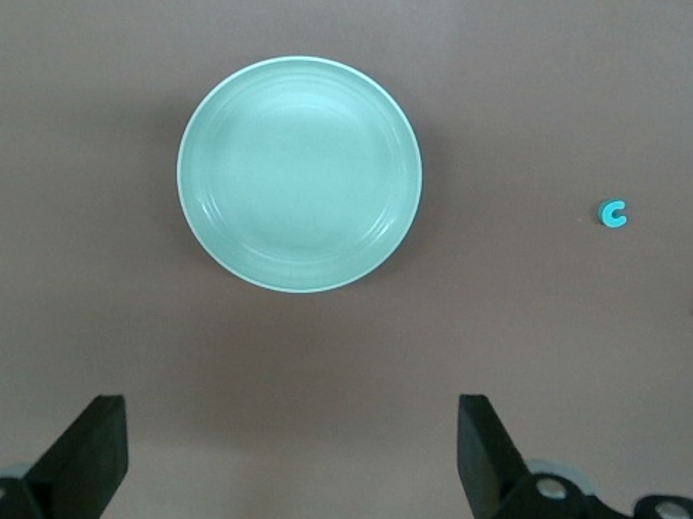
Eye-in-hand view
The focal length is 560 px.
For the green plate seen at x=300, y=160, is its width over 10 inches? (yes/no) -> No.
